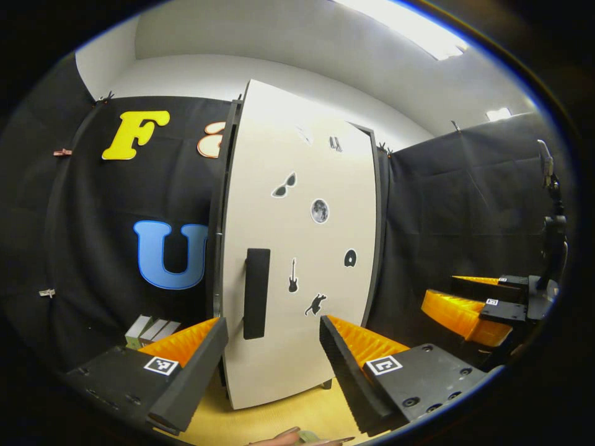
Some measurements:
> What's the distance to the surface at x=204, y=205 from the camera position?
77.1 centimetres
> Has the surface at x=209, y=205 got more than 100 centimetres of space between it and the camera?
no
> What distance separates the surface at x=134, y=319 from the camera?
54.3 centimetres
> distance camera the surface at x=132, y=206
60.1 centimetres
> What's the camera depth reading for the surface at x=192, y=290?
71.1 centimetres
